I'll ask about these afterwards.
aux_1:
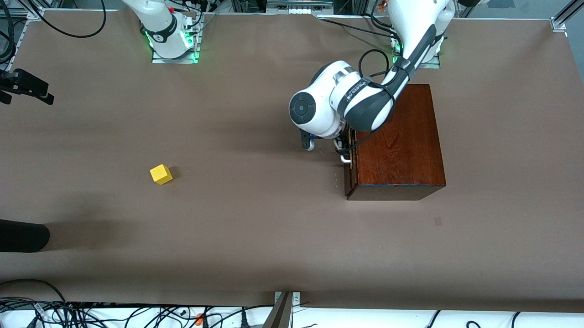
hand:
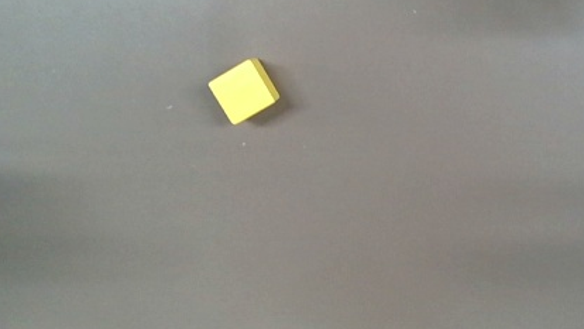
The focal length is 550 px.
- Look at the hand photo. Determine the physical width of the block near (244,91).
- 6 centimeters
